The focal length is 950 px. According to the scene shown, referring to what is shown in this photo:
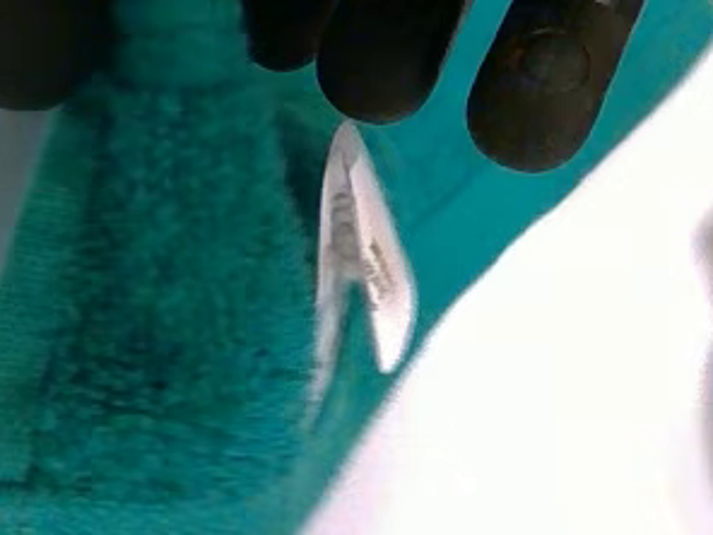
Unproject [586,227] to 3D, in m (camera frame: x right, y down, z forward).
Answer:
(0.066, -0.012, 0.287)

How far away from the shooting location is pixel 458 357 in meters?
0.227

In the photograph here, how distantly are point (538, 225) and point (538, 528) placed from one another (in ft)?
0.273

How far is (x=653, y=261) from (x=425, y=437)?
0.401 feet

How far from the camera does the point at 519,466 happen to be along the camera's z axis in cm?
22.2

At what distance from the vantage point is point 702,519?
0.250 meters

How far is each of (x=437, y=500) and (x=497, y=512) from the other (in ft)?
0.052

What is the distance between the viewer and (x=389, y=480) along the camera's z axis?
0.198m

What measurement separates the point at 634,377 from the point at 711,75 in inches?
7.27

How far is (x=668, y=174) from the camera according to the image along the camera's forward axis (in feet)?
1.092

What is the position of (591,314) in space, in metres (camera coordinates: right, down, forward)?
(0.062, 0.012, 0.267)

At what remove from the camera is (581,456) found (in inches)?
9.29

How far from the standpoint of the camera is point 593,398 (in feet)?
0.818

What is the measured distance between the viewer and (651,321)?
0.923 feet

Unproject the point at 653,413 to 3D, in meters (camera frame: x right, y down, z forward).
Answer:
(0.075, 0.036, 0.260)

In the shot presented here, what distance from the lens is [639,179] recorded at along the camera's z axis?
31.9 cm
